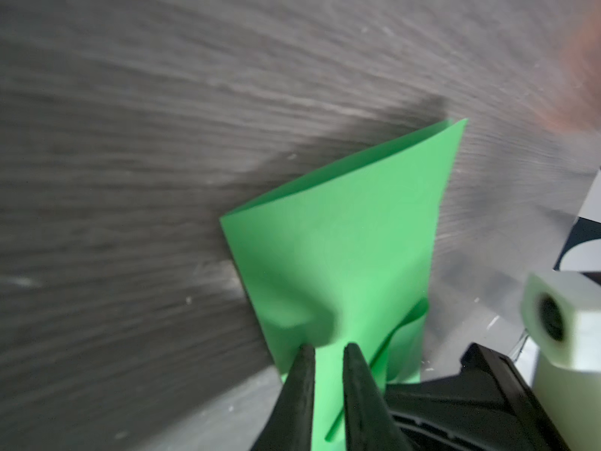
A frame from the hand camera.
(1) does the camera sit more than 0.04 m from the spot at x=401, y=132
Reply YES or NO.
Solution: YES
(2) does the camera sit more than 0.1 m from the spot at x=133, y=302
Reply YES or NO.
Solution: NO
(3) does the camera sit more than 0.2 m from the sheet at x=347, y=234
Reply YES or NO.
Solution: NO
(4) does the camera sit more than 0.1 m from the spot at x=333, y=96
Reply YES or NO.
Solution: NO
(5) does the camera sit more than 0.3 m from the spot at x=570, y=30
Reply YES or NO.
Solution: NO
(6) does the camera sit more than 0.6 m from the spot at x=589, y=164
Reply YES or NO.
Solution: NO
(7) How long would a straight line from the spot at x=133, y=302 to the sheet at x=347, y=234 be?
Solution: About 0.062 m
